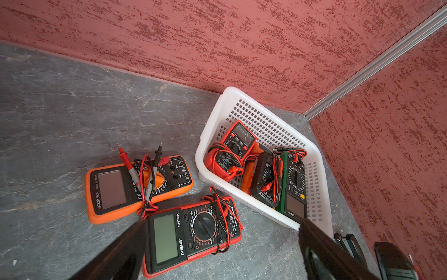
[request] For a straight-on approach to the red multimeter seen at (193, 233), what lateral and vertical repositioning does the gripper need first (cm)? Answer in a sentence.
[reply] Centering the claw on the red multimeter seen at (193, 233) means moving it 5.1 cm to the left and 18.5 cm down.
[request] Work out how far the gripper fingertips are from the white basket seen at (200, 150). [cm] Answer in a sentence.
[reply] The distance separating the white basket seen at (200, 150) from the fingertips is 19.9 cm.
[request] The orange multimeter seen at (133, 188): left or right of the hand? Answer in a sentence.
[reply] With respect to the fingers, the orange multimeter seen at (133, 188) is located on the left.
